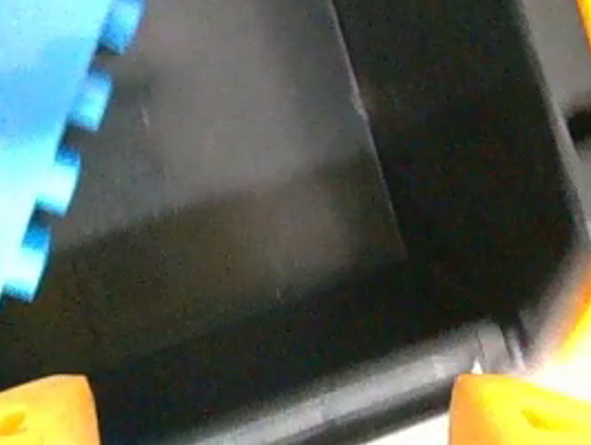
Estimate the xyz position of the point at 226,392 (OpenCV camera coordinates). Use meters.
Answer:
(-0.012, 0.030, 0.161)

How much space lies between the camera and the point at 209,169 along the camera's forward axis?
185 millimetres

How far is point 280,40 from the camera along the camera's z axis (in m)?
0.185

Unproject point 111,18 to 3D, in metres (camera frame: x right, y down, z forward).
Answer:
(-0.032, -0.036, 0.148)

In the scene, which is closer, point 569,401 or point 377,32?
point 569,401

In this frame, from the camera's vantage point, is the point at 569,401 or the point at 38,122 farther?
the point at 38,122

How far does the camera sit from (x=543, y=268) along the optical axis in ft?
0.457

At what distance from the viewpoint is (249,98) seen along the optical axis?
0.607 feet

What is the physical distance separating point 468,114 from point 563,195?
0.082 ft

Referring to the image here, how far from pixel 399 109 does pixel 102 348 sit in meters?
0.079

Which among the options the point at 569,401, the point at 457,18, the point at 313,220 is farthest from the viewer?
the point at 313,220

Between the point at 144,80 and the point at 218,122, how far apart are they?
18mm

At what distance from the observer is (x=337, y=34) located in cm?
18.8

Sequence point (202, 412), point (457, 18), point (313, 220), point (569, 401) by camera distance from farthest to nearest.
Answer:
point (313, 220) > point (202, 412) > point (457, 18) > point (569, 401)

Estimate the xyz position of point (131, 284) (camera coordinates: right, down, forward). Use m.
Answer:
(-0.034, 0.013, 0.185)

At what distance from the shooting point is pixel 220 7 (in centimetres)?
18.1

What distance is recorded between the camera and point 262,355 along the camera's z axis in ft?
0.564

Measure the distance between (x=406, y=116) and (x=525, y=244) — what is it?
4.0 centimetres

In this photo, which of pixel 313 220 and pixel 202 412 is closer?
pixel 202 412

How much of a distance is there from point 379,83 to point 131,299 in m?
0.069

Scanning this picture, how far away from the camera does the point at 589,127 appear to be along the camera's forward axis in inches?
4.77

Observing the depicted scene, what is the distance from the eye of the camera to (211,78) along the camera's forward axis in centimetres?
18.3
